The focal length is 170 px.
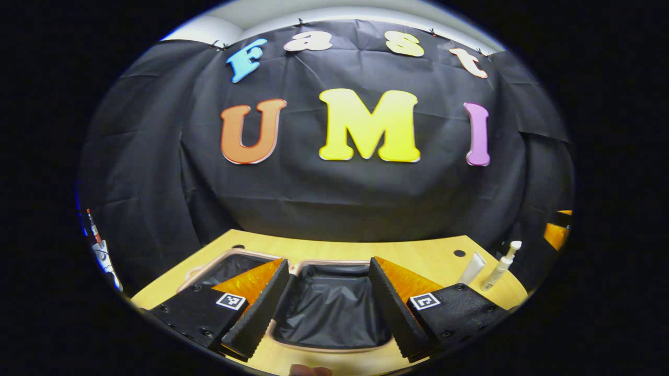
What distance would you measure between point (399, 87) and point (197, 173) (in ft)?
3.19

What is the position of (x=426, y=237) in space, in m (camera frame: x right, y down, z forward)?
(0.388, 0.218, 0.597)

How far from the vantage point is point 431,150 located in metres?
0.50

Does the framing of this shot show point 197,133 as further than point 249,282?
Yes

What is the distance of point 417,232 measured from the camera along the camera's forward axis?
0.59m

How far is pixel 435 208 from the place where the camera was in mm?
552

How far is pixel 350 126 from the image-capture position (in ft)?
1.72

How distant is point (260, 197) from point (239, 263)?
0.32 m

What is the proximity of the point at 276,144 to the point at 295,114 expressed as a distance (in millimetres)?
147

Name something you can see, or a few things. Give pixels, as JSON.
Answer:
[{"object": "pump bottle", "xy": [500, 266]}, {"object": "pink suitcase", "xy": [293, 342]}, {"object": "tube", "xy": [472, 268]}]

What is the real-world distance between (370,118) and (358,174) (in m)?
0.23

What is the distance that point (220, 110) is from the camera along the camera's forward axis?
0.57m

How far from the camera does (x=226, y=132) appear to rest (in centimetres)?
58.5

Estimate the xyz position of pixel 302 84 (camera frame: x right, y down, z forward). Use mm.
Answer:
(-121, -476, 525)

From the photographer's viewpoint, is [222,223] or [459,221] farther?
[222,223]

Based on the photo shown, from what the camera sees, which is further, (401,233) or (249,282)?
(401,233)

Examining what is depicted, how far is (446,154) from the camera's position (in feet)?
1.64

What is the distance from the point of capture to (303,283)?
0.35 metres
